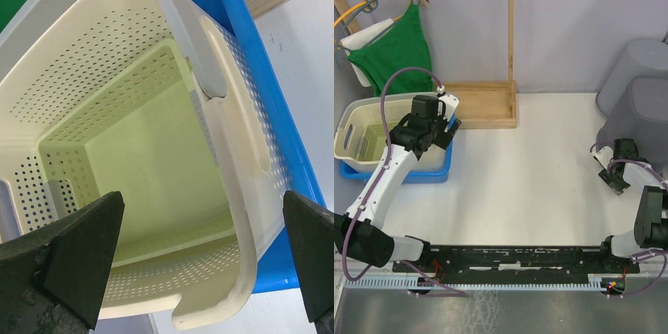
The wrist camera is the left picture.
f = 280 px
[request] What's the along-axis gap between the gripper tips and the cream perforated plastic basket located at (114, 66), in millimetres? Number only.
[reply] 215
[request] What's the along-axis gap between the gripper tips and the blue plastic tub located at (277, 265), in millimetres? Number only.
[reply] 9
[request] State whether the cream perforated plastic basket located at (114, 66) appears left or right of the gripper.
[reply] left
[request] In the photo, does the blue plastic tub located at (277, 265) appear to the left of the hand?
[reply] no
